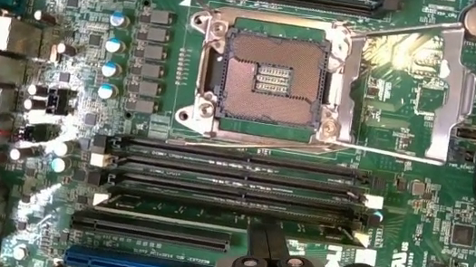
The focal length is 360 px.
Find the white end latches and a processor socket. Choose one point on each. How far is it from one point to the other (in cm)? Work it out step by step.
White end latches: pixel (373, 201), depth: about 18.6 cm
Processor socket: pixel (267, 79), depth: about 20.5 cm
Offset across the image: about 8.5 cm
Depth offset = 20.5 - 18.6 = 1.9 cm
Straight-line distance = sqrt(offset across the image^2 + depth offset^2) = sqrt(8.5^2 + 1.9^2) = 8.7 cm
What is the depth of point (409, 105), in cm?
20.4
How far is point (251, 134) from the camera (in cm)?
20.5
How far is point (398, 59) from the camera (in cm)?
20.5
